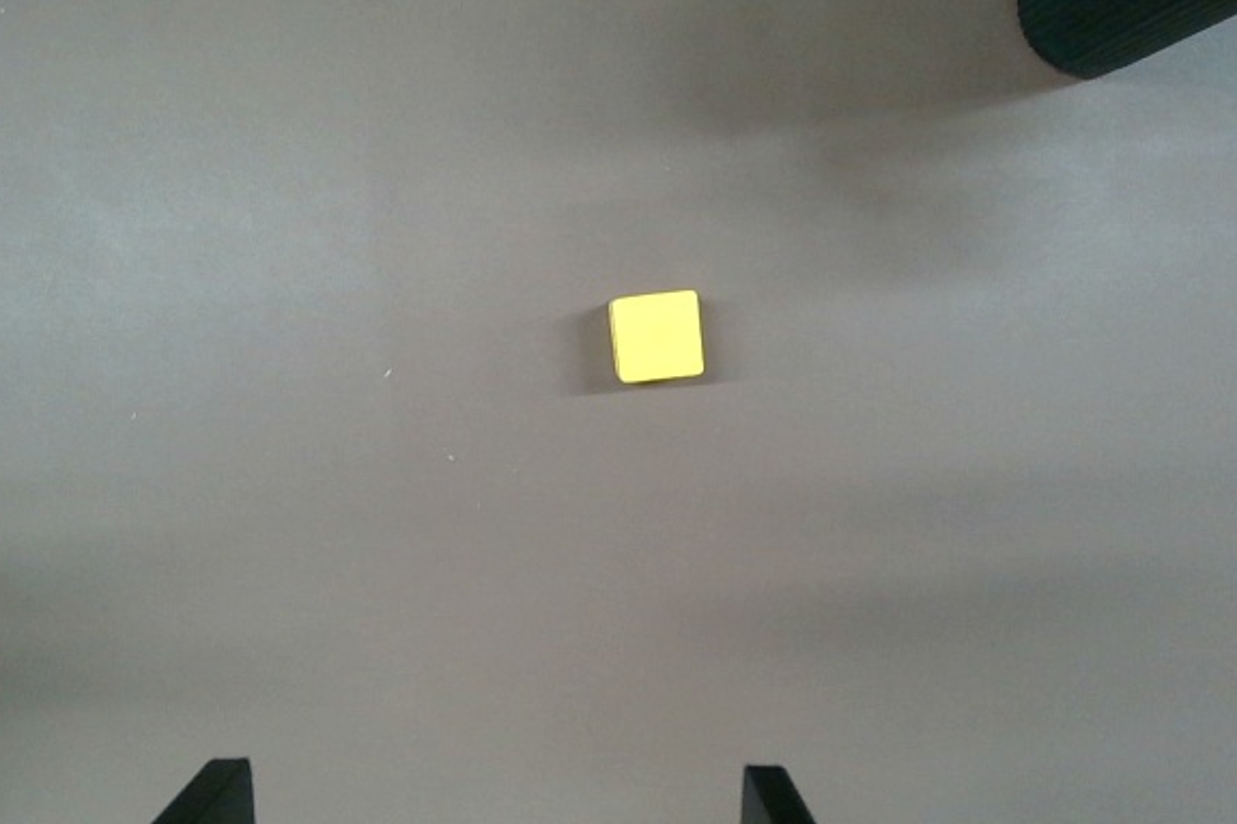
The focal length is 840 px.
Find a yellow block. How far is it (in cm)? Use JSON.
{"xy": [657, 338], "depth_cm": 48.5}
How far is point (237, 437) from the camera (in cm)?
55.5
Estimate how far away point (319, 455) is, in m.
0.56
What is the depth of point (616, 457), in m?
0.55
